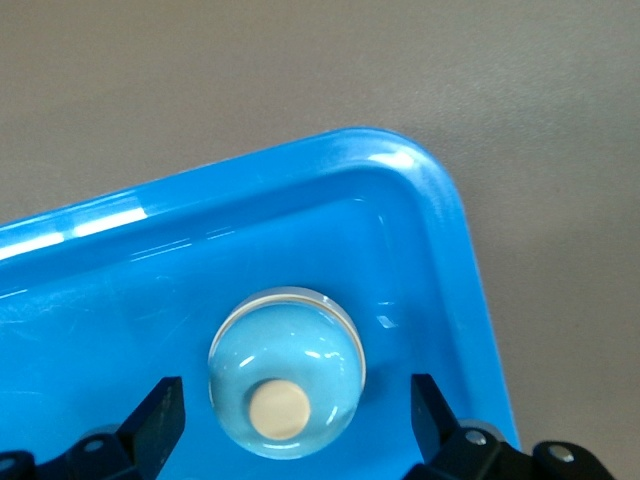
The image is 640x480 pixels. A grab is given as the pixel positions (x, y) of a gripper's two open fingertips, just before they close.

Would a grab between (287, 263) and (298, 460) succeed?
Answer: Yes

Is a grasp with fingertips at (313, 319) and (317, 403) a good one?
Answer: No

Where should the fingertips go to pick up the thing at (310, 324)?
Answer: [[189, 346], [391, 376]]

